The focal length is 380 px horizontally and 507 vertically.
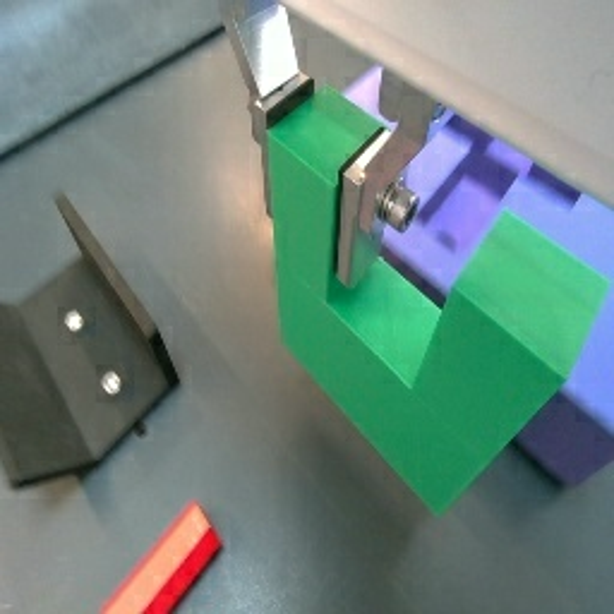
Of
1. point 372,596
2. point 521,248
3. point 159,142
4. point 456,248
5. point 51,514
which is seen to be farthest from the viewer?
point 159,142

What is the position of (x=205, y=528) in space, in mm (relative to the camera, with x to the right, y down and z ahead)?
(-46, 81, 182)

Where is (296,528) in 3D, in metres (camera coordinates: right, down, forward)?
(-0.002, 0.089, 0.200)

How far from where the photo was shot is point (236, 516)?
203 millimetres

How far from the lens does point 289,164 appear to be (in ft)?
0.425

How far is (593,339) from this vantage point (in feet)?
0.611

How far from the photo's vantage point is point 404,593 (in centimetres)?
18.5

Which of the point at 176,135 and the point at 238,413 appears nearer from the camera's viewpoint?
the point at 238,413

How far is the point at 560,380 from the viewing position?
8.9cm

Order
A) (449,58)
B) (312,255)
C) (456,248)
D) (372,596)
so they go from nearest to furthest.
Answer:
1. (449,58)
2. (312,255)
3. (372,596)
4. (456,248)

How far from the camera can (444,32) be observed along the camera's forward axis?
2.62 inches

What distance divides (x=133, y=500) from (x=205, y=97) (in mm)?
306

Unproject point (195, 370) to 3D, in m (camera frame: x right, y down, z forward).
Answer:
(-0.068, 0.031, 0.244)

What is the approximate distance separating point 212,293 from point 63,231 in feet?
0.458

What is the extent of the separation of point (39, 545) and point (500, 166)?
35.0 cm

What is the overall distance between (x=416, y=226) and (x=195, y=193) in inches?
7.50

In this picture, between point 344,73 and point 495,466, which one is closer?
point 495,466

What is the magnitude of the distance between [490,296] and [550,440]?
0.137 metres

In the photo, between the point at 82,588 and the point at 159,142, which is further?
the point at 159,142

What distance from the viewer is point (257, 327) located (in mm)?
258

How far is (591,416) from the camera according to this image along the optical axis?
0.560 ft

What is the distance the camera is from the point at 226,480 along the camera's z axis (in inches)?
8.33

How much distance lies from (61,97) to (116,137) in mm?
68
